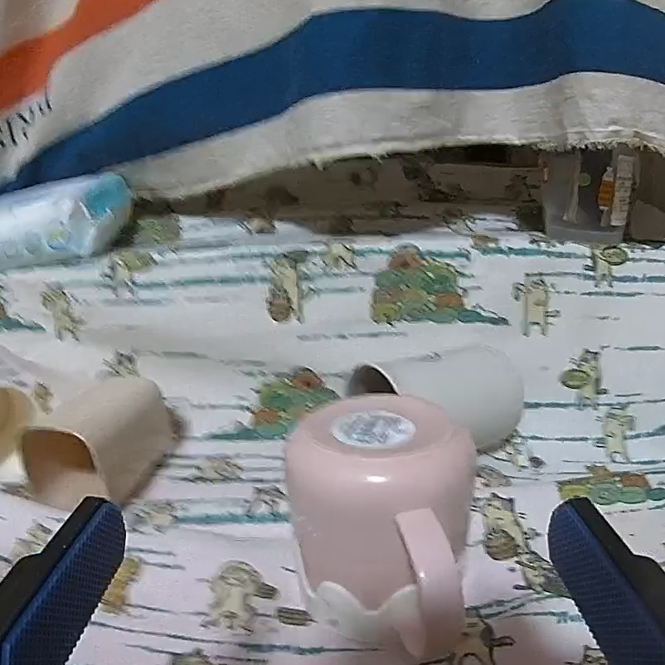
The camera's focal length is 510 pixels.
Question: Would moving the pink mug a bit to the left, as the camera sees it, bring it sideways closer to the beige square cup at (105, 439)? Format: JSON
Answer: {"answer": "yes"}

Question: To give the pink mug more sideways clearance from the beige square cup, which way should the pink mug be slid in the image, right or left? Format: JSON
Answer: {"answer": "right"}

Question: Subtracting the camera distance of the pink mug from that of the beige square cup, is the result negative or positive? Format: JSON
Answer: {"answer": "positive"}

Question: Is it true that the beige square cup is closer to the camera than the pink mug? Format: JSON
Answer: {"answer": "no"}

